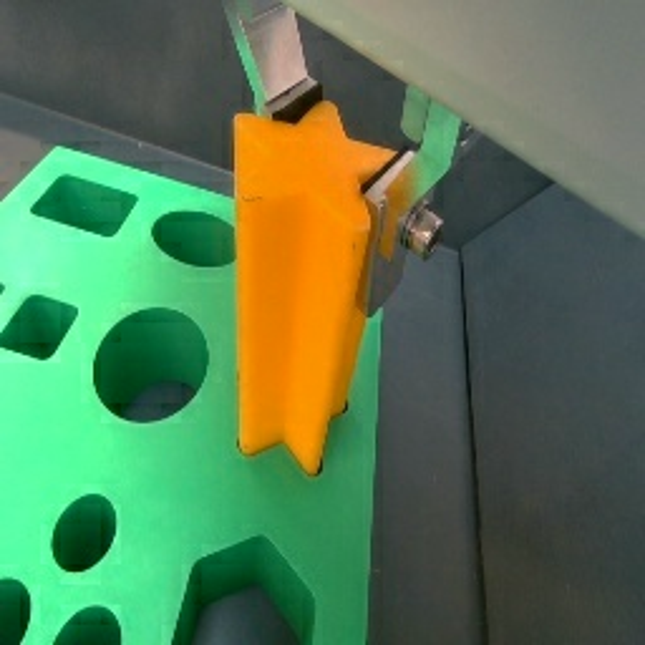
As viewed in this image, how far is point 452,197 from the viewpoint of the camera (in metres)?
0.343

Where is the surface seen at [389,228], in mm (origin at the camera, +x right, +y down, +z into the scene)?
(21, -20, 110)

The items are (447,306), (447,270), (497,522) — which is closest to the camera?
(497,522)

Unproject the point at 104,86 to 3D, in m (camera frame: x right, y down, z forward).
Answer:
(-0.192, -0.161, 0.354)

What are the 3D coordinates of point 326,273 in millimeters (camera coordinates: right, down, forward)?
(3, -11, 113)

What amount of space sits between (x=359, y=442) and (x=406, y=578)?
2.87 inches

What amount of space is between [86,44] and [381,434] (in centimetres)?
35.1

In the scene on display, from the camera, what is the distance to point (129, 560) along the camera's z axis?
135mm

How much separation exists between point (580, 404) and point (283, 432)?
0.170 m

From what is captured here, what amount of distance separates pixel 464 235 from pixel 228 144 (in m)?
0.225

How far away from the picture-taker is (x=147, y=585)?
13.2 centimetres

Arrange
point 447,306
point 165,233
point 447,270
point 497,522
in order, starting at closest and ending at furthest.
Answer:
point 497,522, point 165,233, point 447,306, point 447,270

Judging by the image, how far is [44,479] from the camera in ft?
0.474

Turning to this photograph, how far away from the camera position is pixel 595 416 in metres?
0.208

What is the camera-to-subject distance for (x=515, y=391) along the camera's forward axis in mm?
249

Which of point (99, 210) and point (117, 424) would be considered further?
point (99, 210)

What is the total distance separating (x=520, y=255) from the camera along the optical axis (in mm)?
303

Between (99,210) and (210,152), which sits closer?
(99,210)

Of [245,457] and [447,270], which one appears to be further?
[447,270]

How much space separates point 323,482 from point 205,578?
0.053 m

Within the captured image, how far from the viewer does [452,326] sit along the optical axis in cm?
30.9

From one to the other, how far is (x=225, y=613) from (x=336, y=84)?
29.4 centimetres

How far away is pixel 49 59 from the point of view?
352 mm
